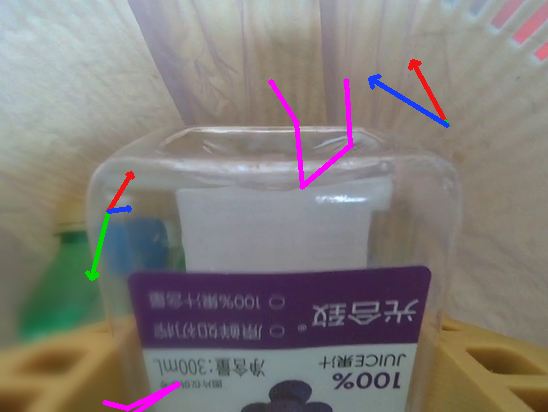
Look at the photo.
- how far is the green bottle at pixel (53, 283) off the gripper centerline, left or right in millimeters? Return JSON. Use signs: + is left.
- {"left_mm": 112}
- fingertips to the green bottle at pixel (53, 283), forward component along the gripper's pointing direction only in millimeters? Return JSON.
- {"value_mm": 65}
